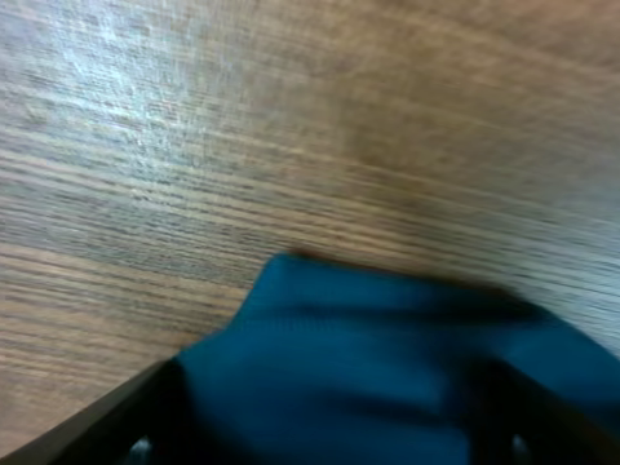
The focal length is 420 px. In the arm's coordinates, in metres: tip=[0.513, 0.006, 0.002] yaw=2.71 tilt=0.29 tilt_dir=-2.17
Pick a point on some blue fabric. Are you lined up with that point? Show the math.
Blue fabric: at (328, 381)
Where the gripper would land: (331, 373)
Error right in the picture ~ -0.001 m
Error up in the picture ~ -0.002 m
Picture right, in the arm's axes = (cos(yaw), sin(yaw)) = (cos(2.71), sin(2.71)) = (-0.908, 0.418)
Picture up, in the arm's axes = (-sin(yaw), cos(yaw)) = (-0.418, -0.908)
Move = error right * picture right + error up * picture up = -0.001 * (-0.908, 0.418) + (-0.002) * (-0.418, -0.908) = (0.002, 0.001) m
New position = tip + move = (0.513, 0.006) + (0.002, 0.001) = (0.515, 0.007) m
Length of the move = sqrt(0.002**2 + 0.001**2) = 0.002 m
Lined up (within 0.02 m)? 0.002 < 0.02, so yes
